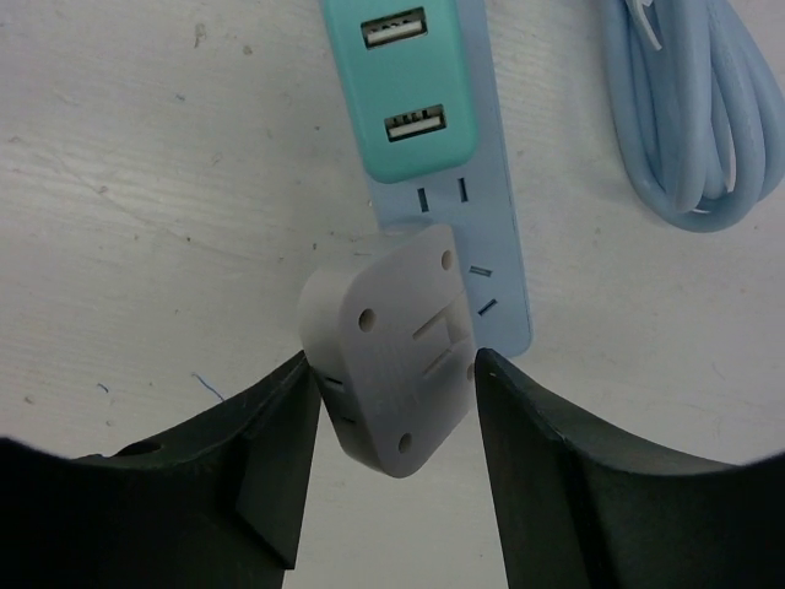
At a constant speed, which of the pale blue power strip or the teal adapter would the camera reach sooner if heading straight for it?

the teal adapter

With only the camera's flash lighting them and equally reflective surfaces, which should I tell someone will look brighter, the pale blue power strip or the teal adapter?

the teal adapter

